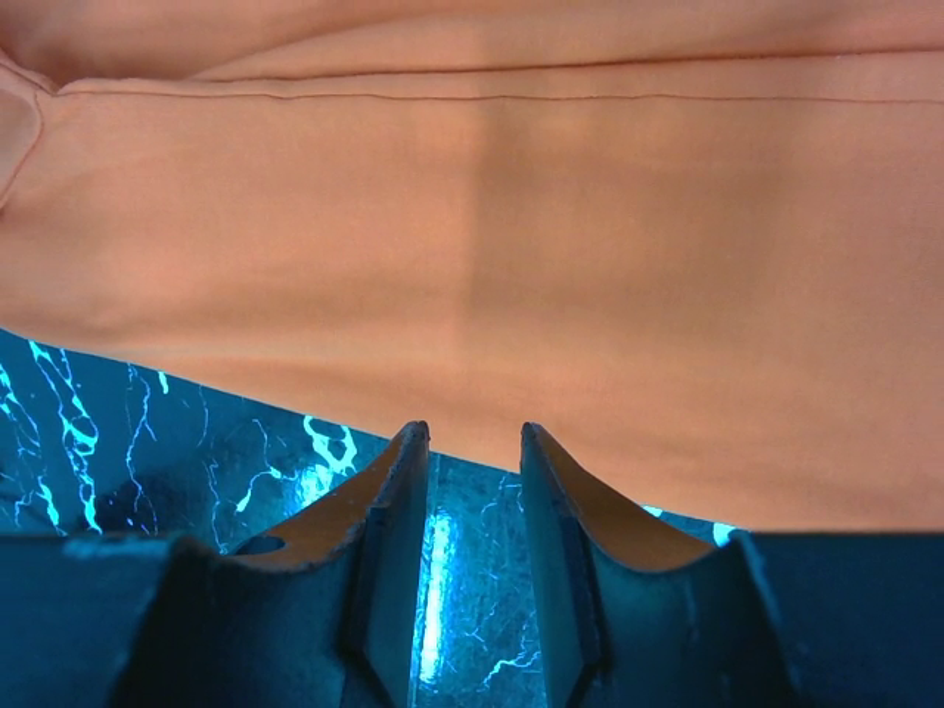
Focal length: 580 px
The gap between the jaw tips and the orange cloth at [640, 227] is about 8.2 cm.
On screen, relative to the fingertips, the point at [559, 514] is lower.
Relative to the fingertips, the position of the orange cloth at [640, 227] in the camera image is higher.
